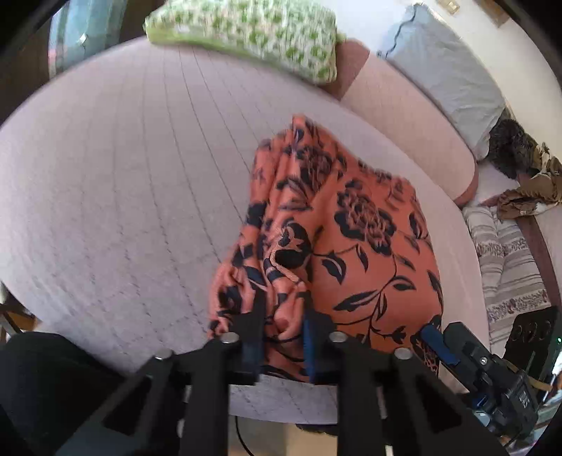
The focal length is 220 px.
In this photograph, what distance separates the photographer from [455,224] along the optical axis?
549 mm

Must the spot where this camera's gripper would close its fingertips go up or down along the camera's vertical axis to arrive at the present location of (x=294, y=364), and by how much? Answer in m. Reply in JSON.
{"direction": "down", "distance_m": 0.046}

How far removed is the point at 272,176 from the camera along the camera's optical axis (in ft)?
0.613

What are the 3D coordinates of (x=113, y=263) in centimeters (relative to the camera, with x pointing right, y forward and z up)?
(-12.3, 12.5, -1.7)

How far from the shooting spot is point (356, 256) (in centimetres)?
17.2

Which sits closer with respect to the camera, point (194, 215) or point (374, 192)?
point (194, 215)

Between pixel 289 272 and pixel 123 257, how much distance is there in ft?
0.402

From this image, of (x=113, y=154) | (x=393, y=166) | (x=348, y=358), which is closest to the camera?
(x=348, y=358)

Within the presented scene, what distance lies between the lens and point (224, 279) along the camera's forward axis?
0.470 feet

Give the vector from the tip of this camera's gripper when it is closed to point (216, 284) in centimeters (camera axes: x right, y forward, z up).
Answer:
(-4.4, 1.5, 0.4)

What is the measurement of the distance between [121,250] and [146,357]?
8.0 cm

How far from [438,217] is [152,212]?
24.36 inches

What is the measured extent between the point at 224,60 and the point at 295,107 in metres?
0.223

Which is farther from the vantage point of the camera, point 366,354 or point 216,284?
point 216,284

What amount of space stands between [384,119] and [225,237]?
0.664m

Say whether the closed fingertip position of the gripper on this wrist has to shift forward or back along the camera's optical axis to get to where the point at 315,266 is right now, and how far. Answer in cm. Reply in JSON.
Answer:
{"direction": "forward", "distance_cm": 2.5}

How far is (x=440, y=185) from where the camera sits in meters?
0.654

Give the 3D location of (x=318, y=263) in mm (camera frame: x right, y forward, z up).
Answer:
(28, 157, -17)

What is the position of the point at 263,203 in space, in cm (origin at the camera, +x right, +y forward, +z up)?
(-1.3, 17.0, 3.0)

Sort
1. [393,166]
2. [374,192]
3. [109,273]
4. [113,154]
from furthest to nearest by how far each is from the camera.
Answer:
[393,166] > [374,192] > [113,154] > [109,273]

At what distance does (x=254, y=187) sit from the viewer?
189 mm

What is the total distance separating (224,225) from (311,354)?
0.442 ft

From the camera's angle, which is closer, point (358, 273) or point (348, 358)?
point (348, 358)

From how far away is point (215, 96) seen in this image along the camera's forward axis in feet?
0.875

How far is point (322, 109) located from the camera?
0.414m

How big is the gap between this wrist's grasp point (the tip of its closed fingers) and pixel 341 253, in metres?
0.067

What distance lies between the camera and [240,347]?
0.075 metres
